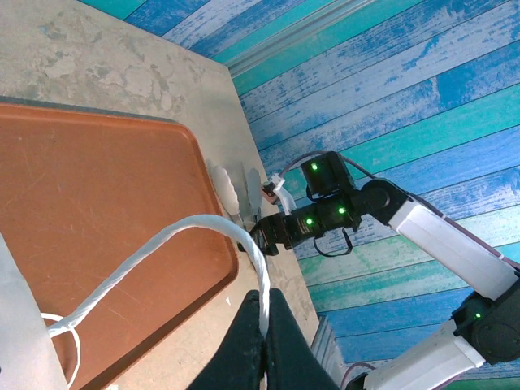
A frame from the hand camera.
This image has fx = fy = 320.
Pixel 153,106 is 0.0 cm above the table.
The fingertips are 25.0 cm off the table.
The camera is 29.8 cm above the table.
